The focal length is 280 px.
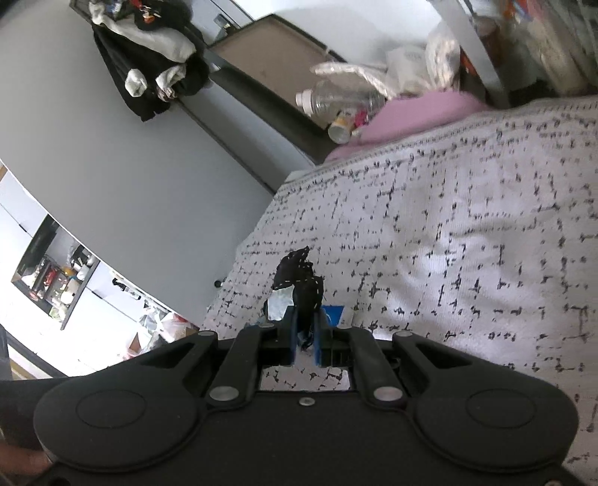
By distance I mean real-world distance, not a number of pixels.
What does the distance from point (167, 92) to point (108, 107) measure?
384mm

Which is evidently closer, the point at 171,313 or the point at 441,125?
the point at 441,125

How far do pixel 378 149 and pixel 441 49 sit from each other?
0.889ft

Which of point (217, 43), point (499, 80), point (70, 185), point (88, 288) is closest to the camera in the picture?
point (499, 80)

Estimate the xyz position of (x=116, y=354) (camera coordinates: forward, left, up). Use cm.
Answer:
(193.2, 170.5, -96.9)

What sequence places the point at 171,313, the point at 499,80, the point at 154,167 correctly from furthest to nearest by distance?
the point at 171,313
the point at 154,167
the point at 499,80

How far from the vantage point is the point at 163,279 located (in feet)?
4.257

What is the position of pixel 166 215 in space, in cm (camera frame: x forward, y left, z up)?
(131.7, 73.4, 16.2)

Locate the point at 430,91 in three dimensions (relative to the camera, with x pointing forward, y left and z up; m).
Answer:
(0.469, -0.253, 0.320)

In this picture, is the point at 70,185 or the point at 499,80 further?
the point at 70,185

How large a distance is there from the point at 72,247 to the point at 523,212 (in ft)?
10.202

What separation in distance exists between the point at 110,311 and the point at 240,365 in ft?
8.797

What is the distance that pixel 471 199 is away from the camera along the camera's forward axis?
10.32 inches

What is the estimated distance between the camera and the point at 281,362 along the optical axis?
0.293 ft

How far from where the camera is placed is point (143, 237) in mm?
1233

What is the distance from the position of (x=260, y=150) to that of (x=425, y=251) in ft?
4.388

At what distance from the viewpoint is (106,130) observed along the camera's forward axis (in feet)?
3.456

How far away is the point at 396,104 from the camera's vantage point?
1.616ft

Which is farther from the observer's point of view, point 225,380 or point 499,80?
point 499,80

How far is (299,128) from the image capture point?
0.686 meters

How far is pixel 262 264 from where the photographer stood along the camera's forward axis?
50.3cm

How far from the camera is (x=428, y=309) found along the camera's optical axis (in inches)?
9.27

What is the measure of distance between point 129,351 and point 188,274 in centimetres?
138.4
